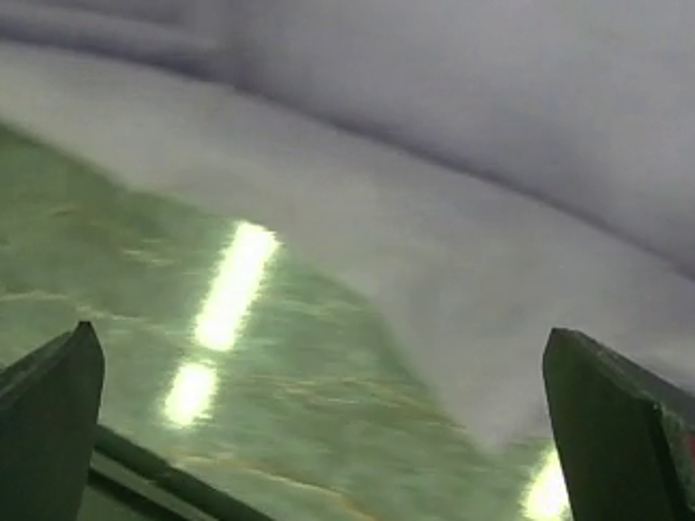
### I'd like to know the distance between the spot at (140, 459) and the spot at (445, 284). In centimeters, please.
~12.8 cm

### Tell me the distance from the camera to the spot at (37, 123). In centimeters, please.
~23.7 cm

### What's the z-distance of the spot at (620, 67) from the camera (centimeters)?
~25.3 cm

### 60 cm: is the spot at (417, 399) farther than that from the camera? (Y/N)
N

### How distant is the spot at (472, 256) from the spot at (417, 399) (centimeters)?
~5.2 cm

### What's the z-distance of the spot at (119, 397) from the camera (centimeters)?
~30.1 cm

